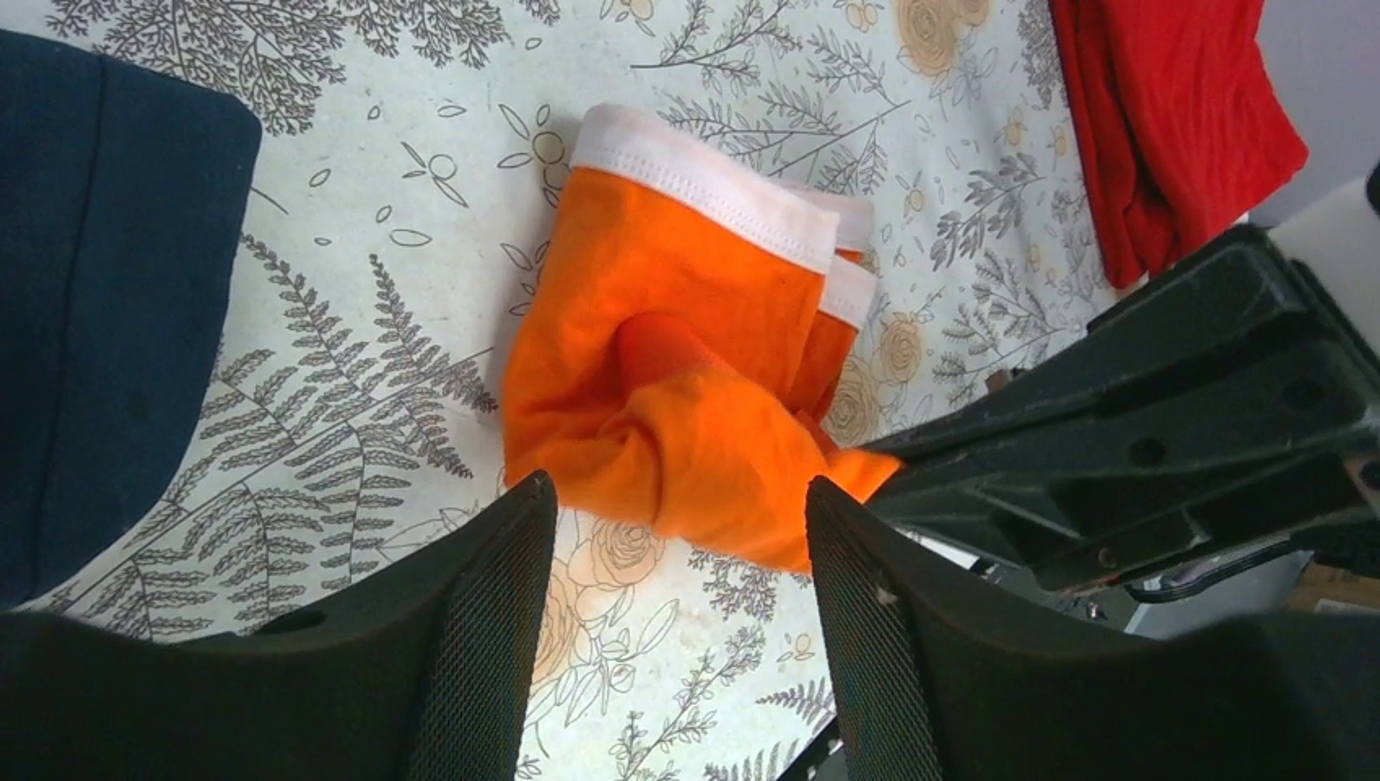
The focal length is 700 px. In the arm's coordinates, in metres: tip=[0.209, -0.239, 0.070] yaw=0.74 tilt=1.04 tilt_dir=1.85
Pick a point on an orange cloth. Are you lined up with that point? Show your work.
Orange cloth: at (653, 399)
Spot straight below the gripper: (663, 482)
Error right in the image ≈ -0.002 m
Error up in the image ≈ 0.019 m
Image right, in the arm's axes = (cos(yaw), sin(yaw)) = (cos(0.74), sin(0.74)) = (0.738, 0.674)
Image up, in the arm's axes = (-sin(yaw), cos(yaw)) = (-0.674, 0.738)
Move = error right × image right + error up × image up = -0.002 × (0.738, 0.674) + 0.019 × (-0.674, 0.738) = (-0.014, 0.013) m
Goal = tip + move = (0.209, -0.239) + (-0.014, 0.013) = (0.195, -0.226) m
Distance to move = √((-0.014)² + 0.013²) = 0.019 m
Lined up (within 0.02 m)? 0.019 < 0.02, so yes
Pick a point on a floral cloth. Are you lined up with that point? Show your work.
Floral cloth: at (889, 101)
Spot straight below the gripper: (663, 482)
Error right in the image ≈ 0.147 m
Error up in the image ≈ 0.142 m
Image right, in the arm's axes = (cos(yaw), sin(yaw)) = (cos(0.74), sin(0.74)) = (0.738, 0.674)
Image up, in the arm's axes = (-sin(yaw), cos(yaw)) = (-0.674, 0.738)
Move = error right × image right + error up × image up = 0.147 × (0.738, 0.674) + 0.142 × (-0.674, 0.738) = (0.013, 0.204) m
Goal = tip + move = (0.209, -0.239) + (0.013, 0.204) = (0.222, -0.035) m
Distance to move = √(0.013² + 0.204²) = 0.204 m
Lined up (within 0.02 m)? 0.204 ≥ 0.02, so no
